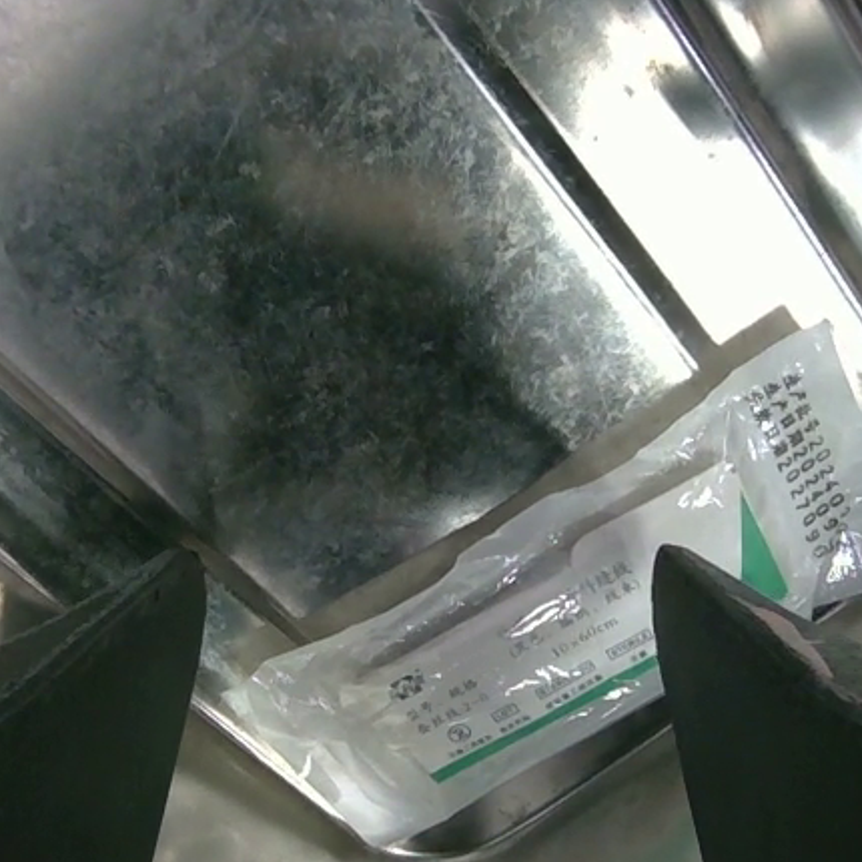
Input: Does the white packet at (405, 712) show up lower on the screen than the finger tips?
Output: Yes.
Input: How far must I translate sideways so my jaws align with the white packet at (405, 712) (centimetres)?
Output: Estimate: 0.4 cm left.
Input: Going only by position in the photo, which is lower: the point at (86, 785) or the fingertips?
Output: The point at (86, 785) is lower in the photo.
